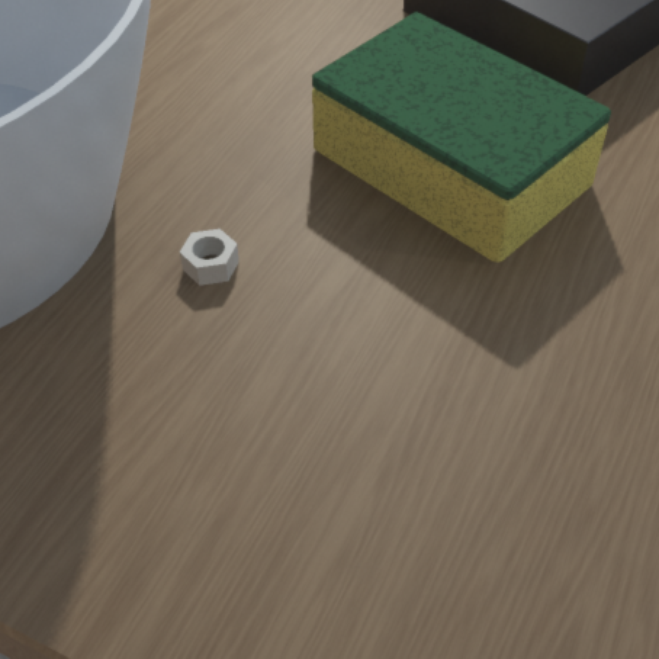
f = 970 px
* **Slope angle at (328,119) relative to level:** 90 degrees
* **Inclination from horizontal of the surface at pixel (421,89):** 0 degrees
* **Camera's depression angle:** 50 degrees
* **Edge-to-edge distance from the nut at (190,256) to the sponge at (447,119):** 6.7cm
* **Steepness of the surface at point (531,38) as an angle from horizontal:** 90 degrees
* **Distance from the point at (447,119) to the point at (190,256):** 11.3cm
